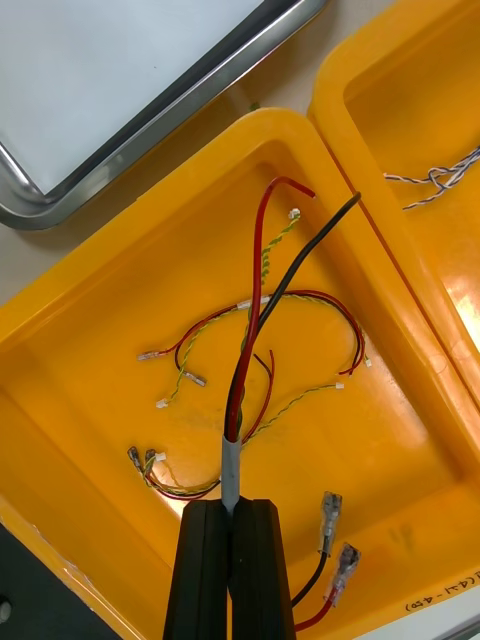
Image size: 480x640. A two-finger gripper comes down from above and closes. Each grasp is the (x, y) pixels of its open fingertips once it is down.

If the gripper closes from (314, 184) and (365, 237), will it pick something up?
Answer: Yes

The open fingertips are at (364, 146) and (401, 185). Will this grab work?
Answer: No

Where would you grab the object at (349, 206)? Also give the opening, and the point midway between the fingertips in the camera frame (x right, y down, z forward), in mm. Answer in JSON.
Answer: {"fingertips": [[320, 194], [356, 231]], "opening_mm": 27, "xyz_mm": [55, -54, 201]}

